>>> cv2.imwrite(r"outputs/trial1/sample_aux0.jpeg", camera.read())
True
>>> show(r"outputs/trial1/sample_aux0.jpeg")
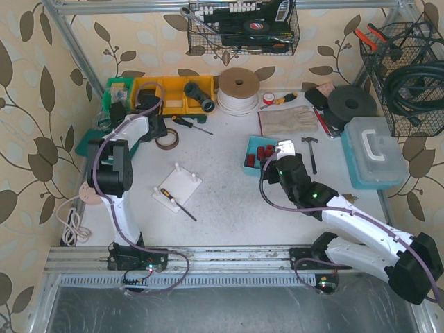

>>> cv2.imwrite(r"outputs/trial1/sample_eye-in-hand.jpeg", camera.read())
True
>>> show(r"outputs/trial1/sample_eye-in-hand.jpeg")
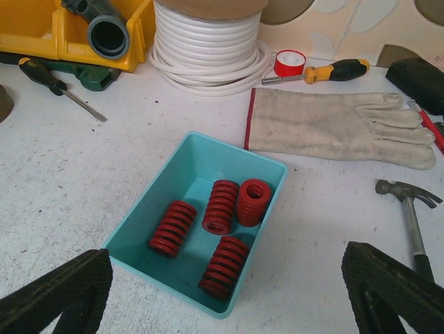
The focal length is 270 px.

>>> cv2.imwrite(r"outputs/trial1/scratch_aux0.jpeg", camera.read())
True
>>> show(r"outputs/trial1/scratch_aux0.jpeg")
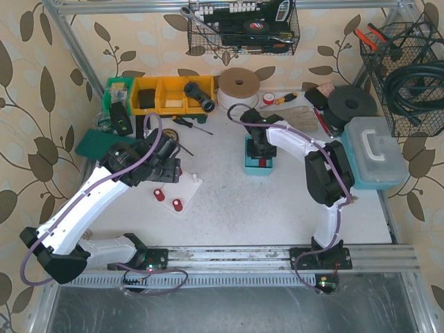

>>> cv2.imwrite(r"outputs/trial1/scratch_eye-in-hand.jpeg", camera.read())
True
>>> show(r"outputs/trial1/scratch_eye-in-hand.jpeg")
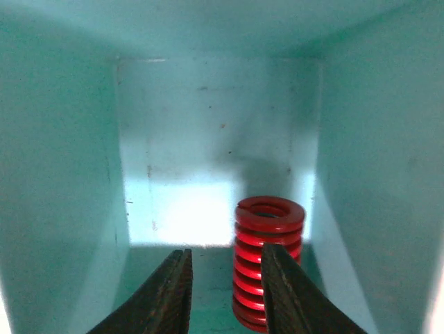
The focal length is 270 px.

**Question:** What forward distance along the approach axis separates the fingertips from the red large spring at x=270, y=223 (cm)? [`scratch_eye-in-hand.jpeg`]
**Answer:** ~1.5 cm

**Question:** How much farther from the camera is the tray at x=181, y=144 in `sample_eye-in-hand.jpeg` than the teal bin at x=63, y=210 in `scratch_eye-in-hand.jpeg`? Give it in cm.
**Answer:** 18.6 cm

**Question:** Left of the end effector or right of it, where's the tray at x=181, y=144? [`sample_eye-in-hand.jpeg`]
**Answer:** left

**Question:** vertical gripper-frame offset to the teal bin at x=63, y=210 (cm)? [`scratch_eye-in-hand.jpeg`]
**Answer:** up 2.3 cm

